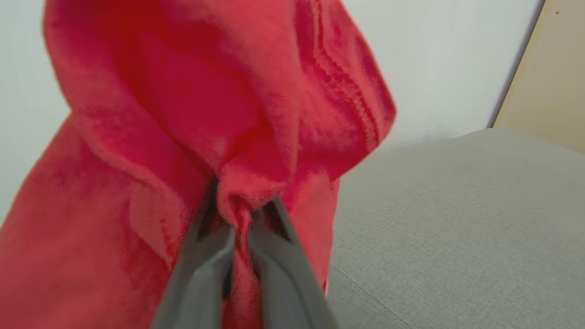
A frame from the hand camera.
Which object has the greater depth, the spot at (36, 92) or the spot at (522, 217)? Tell me briefly.
Answer: The more distant is the spot at (522, 217).
Is the spot at (455, 62) more remote from the camera than the spot at (24, 69)? True or false?
Answer: true
What's the depth to the spot at (570, 179)? No need to be exact. Tell me briefly.
Answer: The spot at (570, 179) sits about 912 mm away.
Is the spot at (532, 100) located more distant from the camera compared to the spot at (401, 259)? True or false?
Answer: true
Any idea how far the spot at (24, 69) is from the spot at (532, 100)? No need to be exact. Tell me briefly.
Answer: Somewhere around 1616 mm.
